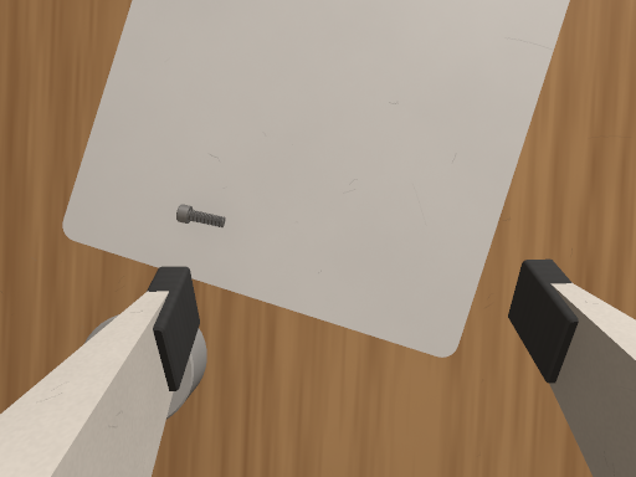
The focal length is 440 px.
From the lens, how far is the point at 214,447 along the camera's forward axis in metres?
0.23

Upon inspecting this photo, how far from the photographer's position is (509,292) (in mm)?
231

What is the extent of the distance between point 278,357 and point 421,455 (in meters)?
0.09

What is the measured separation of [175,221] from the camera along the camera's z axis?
0.754ft

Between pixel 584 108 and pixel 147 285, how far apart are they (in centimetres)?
24.8

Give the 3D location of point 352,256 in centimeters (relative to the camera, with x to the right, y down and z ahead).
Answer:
(1.8, 0.9, 23.0)

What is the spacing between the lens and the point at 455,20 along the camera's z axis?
22.9cm

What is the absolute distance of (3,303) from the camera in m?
0.23

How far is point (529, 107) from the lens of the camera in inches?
9.03

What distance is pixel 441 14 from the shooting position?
229 millimetres

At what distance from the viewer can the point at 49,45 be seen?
0.23 meters

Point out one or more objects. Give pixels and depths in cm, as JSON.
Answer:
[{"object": "bolt", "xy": [196, 216], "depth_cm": 22.3}]

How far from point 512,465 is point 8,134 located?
0.32m

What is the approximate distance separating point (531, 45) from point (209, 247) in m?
0.20

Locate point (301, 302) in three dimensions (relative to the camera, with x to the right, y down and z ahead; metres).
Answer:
(-0.009, 0.034, 0.230)
